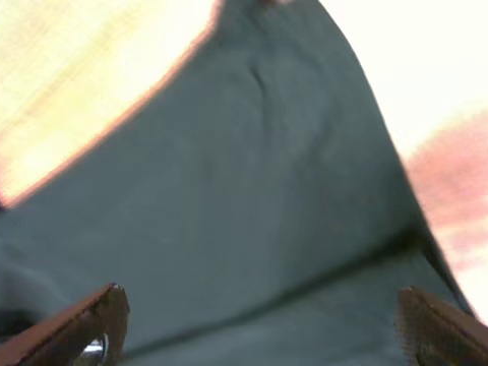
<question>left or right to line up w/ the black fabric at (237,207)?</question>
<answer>left</answer>
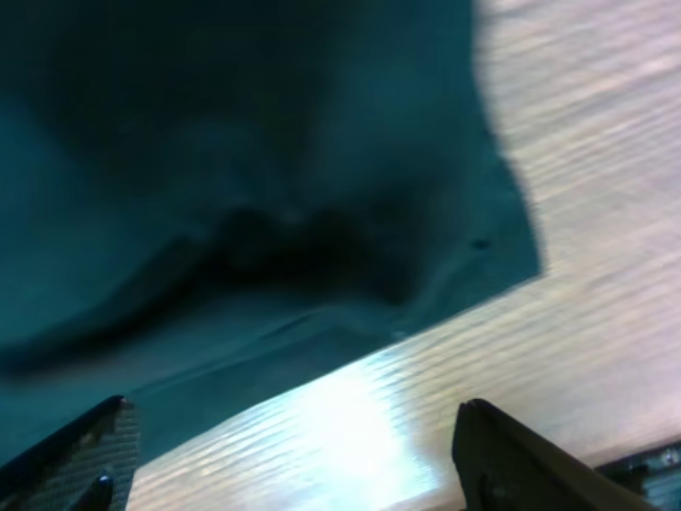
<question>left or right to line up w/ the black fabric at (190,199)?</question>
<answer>left</answer>
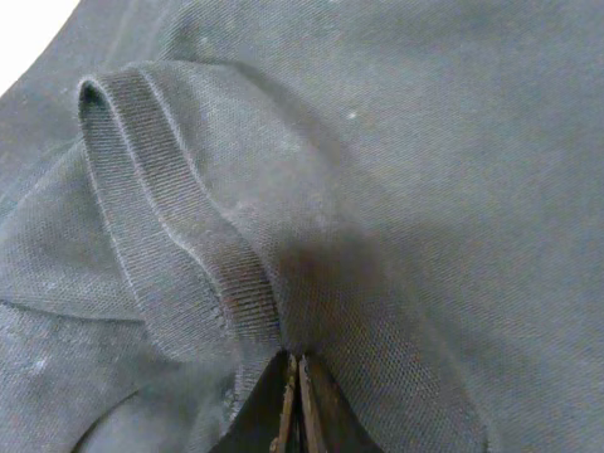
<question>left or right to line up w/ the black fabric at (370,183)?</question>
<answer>right</answer>
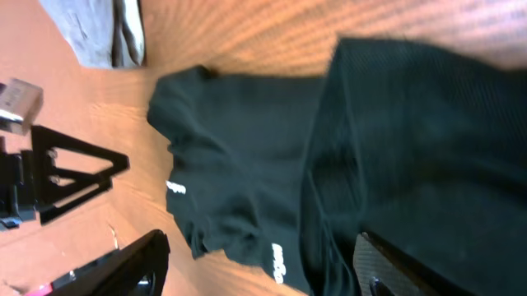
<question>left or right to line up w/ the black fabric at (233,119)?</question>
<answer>left</answer>
